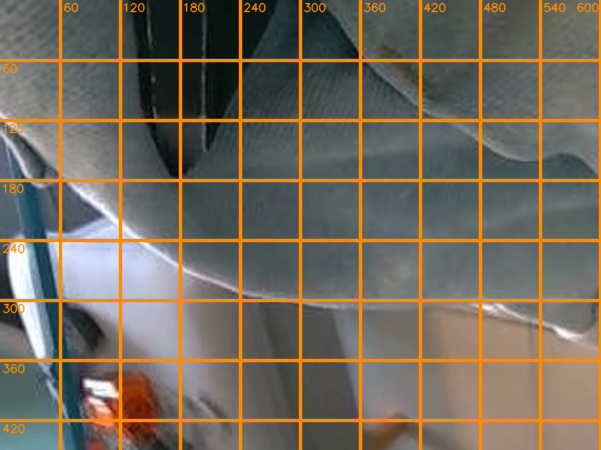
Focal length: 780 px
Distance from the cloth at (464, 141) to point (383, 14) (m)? roughly 0.030 metres
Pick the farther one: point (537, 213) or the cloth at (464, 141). point (537, 213)
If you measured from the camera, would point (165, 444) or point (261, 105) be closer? point (261, 105)
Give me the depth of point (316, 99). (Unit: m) roughly 0.114 metres
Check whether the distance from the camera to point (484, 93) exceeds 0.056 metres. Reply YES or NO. YES
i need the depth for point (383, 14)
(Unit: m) roughly 0.109 metres
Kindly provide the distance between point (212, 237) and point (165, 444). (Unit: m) roughly 1.039 metres
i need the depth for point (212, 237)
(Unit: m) roughly 0.122 metres
